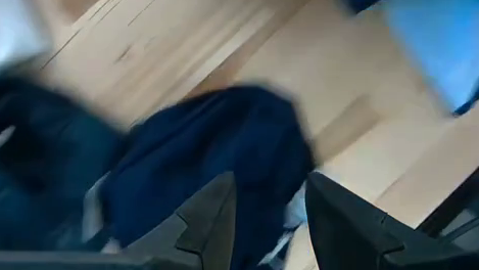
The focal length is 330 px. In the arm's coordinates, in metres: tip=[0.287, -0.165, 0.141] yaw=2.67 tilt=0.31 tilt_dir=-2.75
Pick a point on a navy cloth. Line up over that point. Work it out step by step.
Navy cloth: at (229, 130)
Going straight down, the gripper lands at: (228, 145)
Offset right in the picture ~ 0.001 m
Offset up in the picture ~ 0.009 m
Picture right, in the arm's axes = (cos(yaw), sin(yaw)) = (cos(2.67), sin(2.67)) = (-0.891, 0.454)
Picture up, in the arm's axes = (-sin(yaw), cos(yaw)) = (-0.454, -0.891)
Move = offset right * picture right + offset up * picture up = 0.001 * (-0.891, 0.454) + 0.009 * (-0.454, -0.891) = (-0.005, -0.008) m
New position = tip + move = (0.287, -0.165) + (-0.005, -0.008) = (0.282, -0.173) m
Distance to move = sqrt((-0.005)**2 + (-0.008)**2) = 0.009 m
Lined up before moving (within 0.02 m)? 0.009 < 0.02, so yes
